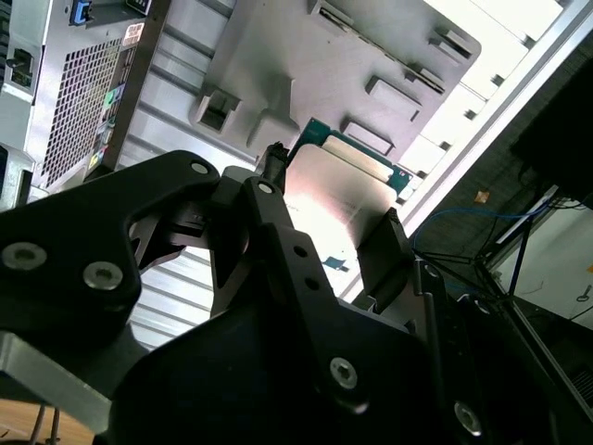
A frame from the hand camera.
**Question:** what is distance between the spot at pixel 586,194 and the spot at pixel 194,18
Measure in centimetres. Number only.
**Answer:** 111.1

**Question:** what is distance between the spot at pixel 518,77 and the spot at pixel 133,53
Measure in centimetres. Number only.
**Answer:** 36.8

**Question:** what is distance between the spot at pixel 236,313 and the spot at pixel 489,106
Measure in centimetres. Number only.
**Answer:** 39.2

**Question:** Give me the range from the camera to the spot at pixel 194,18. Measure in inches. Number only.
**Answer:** 12.7

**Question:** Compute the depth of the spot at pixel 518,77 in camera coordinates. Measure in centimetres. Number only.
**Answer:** 36.1

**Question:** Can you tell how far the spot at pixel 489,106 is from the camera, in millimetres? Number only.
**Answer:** 376

